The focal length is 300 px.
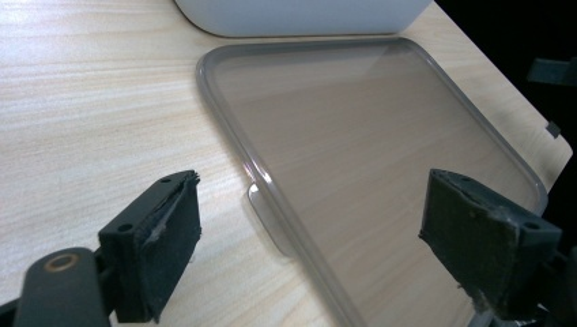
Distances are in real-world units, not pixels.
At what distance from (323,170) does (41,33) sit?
17.3 centimetres

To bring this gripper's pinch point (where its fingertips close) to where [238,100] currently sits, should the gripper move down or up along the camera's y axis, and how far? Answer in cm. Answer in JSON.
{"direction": "up", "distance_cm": 4.9}

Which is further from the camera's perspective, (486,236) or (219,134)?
(219,134)

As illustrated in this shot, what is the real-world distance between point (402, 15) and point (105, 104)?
32.2 centimetres

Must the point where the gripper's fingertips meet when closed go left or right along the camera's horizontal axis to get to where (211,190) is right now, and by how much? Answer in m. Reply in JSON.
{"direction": "left", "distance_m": 0.049}

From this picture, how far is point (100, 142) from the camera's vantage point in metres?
0.138

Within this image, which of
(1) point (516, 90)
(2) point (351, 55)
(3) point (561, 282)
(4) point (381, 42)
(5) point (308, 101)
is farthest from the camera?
(1) point (516, 90)

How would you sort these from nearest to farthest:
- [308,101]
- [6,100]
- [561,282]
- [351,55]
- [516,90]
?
[561,282]
[6,100]
[308,101]
[351,55]
[516,90]

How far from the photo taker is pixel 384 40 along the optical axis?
34.8 centimetres

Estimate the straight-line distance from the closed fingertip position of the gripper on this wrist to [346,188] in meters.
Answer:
0.087

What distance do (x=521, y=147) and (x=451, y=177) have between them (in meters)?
0.382

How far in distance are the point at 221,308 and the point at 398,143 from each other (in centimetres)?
19.1

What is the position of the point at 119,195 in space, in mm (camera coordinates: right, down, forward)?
(-75, 14, 130)

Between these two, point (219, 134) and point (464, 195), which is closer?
point (464, 195)

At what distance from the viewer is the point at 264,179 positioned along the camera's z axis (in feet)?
0.556

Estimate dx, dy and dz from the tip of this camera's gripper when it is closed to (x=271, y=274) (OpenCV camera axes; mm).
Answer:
(-18, 46, 29)

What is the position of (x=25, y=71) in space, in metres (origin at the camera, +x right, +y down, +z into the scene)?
(-0.125, -0.044, 0.139)

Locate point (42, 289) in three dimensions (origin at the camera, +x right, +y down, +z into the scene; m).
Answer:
(-0.044, 0.023, 0.053)

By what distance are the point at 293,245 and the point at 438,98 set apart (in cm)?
27.2

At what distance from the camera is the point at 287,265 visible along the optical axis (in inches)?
5.87

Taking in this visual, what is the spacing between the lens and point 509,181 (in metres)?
0.308

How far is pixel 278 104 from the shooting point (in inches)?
8.14

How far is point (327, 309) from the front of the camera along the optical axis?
146mm

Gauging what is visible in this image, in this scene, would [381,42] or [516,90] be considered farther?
[516,90]

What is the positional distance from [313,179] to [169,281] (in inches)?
4.78

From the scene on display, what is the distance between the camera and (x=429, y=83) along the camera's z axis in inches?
13.53

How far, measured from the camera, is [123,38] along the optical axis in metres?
0.175
